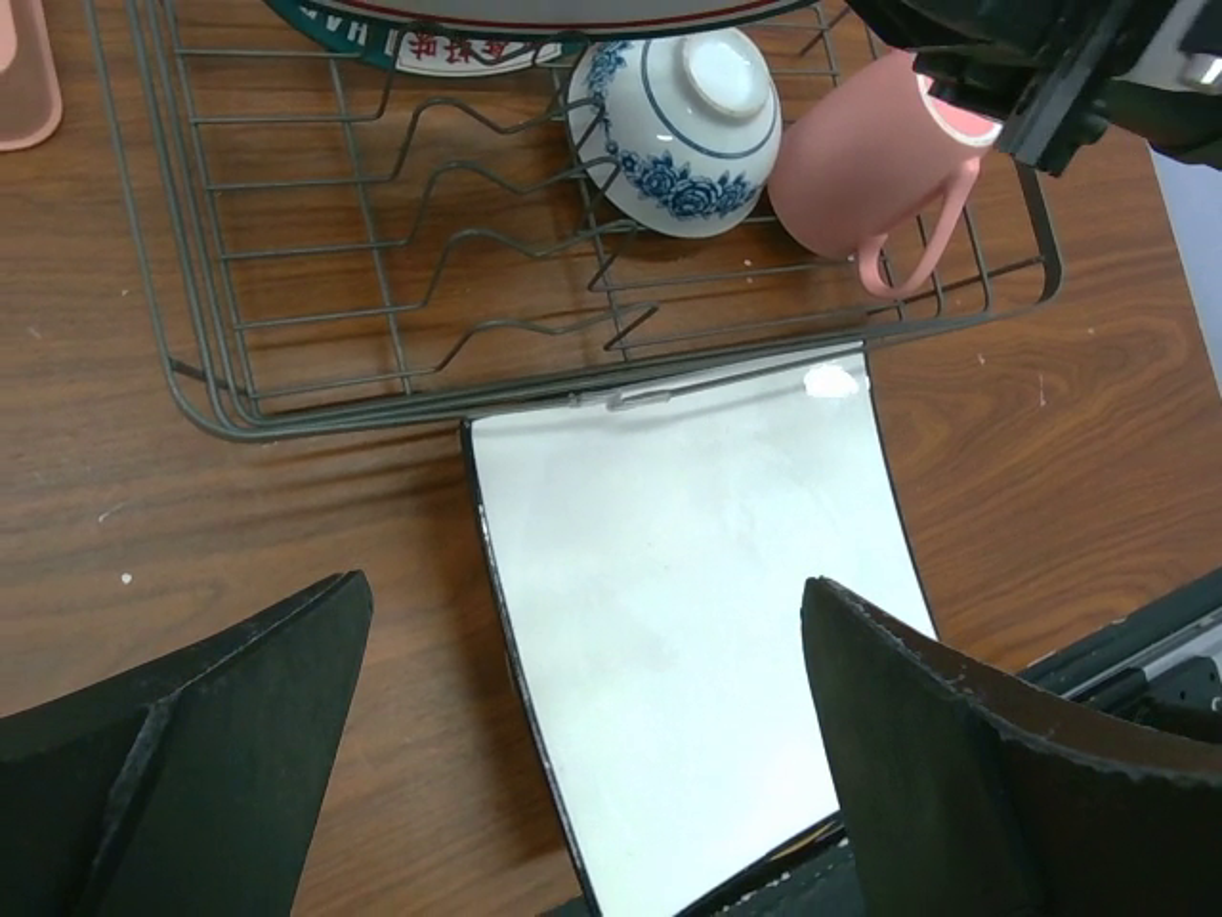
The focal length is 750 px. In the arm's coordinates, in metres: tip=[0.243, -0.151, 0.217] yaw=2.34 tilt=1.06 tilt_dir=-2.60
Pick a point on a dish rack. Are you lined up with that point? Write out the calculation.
Dish rack: pixel (375, 249)
Spot straight below the gripper: (423, 591)
Error right in the picture ≈ -0.032 m
Error up in the picture ≈ 0.159 m
Picture right, in the arm's axes = (cos(yaw), sin(yaw)) = (cos(2.34), sin(2.34)) = (-0.696, 0.718)
Picture up, in the arm's axes = (-sin(yaw), cos(yaw)) = (-0.718, -0.696)
Move = error right × picture right + error up × picture up = -0.032 × (-0.696, 0.718) + 0.159 × (-0.718, -0.696) = (-0.092, -0.134) m
New position = tip + move = (0.243, -0.151) + (-0.092, -0.134) = (0.151, -0.285) m
Distance to move = √((-0.092)² + (-0.134)²) = 0.163 m
Lined up (within 0.02 m)? 0.163 ≥ 0.02, so no
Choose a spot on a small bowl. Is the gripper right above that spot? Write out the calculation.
Small bowl: pixel (690, 125)
Spot straight below the gripper: (423, 591)
Error right in the picture ≈ 0.101 m
Error up in the picture ≈ 0.217 m
Picture right, in the arm's axes = (cos(yaw), sin(yaw)) = (cos(2.34), sin(2.34)) = (-0.696, 0.718)
Picture up, in the arm's axes = (-sin(yaw), cos(yaw)) = (-0.718, -0.696)
Move = error right × picture right + error up × picture up = 0.101 × (-0.696, 0.718) + 0.217 × (-0.718, -0.696) = (-0.226, -0.079) m
New position = tip + move = (0.243, -0.151) + (-0.226, -0.079) = (0.017, -0.230) m
Distance to move = √((-0.226)² + (-0.079)²) = 0.239 m
Lined up (within 0.02 m)? 0.239 ≥ 0.02, so no
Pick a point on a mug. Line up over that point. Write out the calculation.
Mug: pixel (881, 148)
Spot straight below the gripper: (423, 591)
Error right in the picture ≈ 0.190 m
Error up in the picture ≈ 0.210 m
Picture right, in the arm's axes = (cos(yaw), sin(yaw)) = (cos(2.34), sin(2.34)) = (-0.696, 0.718)
Picture up, in the arm's axes = (-sin(yaw), cos(yaw)) = (-0.718, -0.696)
Move = error right × picture right + error up × picture up = 0.190 × (-0.696, 0.718) + 0.210 × (-0.718, -0.696) = (-0.283, -0.010) m
New position = tip + move = (0.243, -0.151) + (-0.283, -0.010) = (-0.040, -0.161) m
Distance to move = √((-0.283)² + (-0.010)²) = 0.283 m
Lined up already (within 0.02 m)? 0.283 ≥ 0.02, so no
